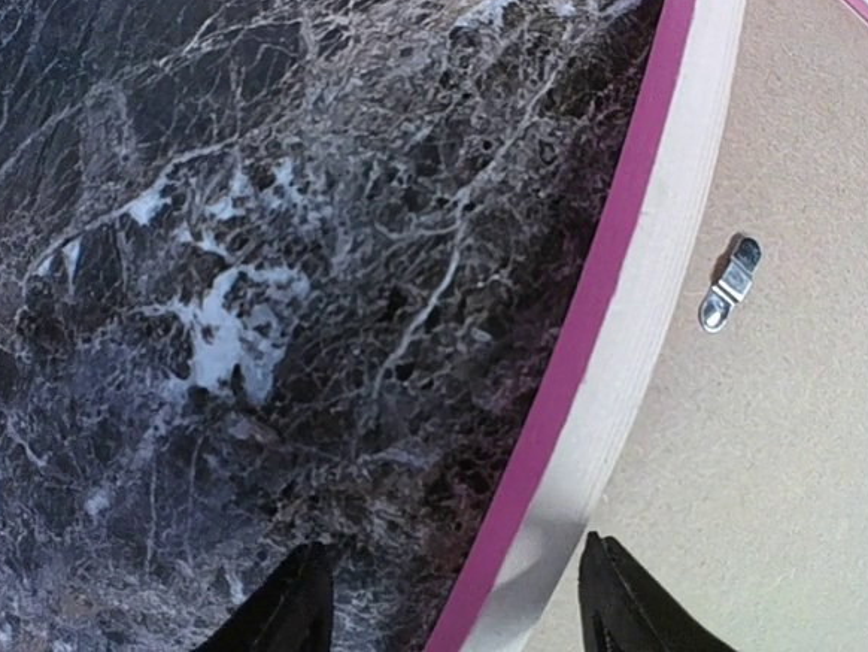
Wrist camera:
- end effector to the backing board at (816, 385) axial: 2.7 centimeters.
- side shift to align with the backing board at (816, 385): 9.4 centimeters right.
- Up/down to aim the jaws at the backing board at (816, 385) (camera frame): Up.
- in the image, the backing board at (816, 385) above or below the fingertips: Above.
